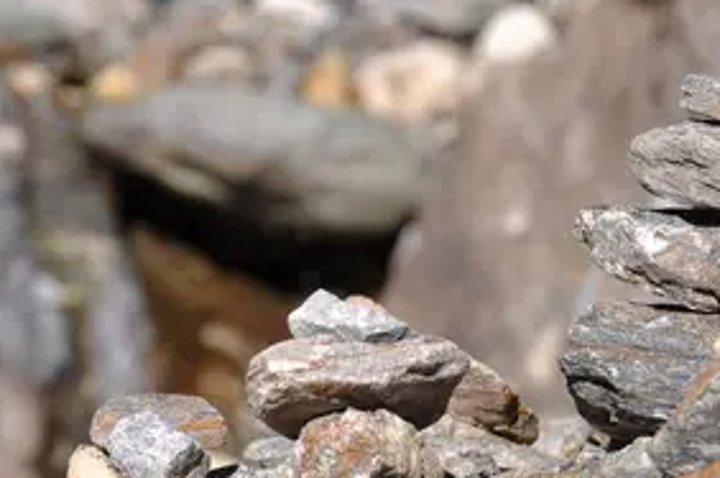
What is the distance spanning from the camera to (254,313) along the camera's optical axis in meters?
21.2

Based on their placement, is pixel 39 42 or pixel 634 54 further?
pixel 39 42

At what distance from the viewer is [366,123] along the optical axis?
66.7 feet

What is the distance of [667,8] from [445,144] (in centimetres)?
399

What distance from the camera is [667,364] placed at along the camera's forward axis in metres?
5.76

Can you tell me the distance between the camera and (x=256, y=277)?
21830mm

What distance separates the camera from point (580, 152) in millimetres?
17992

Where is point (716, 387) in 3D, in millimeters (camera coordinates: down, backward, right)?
(428, -5006, 1029)

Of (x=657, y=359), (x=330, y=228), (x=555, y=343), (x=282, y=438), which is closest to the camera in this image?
(x=657, y=359)

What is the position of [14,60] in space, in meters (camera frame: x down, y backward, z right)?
(-2.51, -23.46, -4.86)

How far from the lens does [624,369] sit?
5815 millimetres

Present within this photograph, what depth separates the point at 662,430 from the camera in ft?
17.4

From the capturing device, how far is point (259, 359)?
5908 millimetres

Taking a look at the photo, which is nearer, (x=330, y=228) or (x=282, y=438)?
(x=282, y=438)

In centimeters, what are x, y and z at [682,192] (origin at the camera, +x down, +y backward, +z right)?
(-16, -596, 112)

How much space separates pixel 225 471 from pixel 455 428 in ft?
3.14

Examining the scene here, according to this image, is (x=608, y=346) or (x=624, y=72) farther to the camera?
(x=624, y=72)

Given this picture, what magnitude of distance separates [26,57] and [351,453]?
1866 centimetres

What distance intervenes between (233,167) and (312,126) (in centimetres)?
108

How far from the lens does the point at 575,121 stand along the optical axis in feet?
59.9

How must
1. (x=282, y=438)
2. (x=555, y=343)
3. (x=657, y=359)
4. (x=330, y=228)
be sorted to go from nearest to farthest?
(x=657, y=359), (x=282, y=438), (x=555, y=343), (x=330, y=228)

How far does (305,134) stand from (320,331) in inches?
547

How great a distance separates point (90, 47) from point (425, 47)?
193 inches
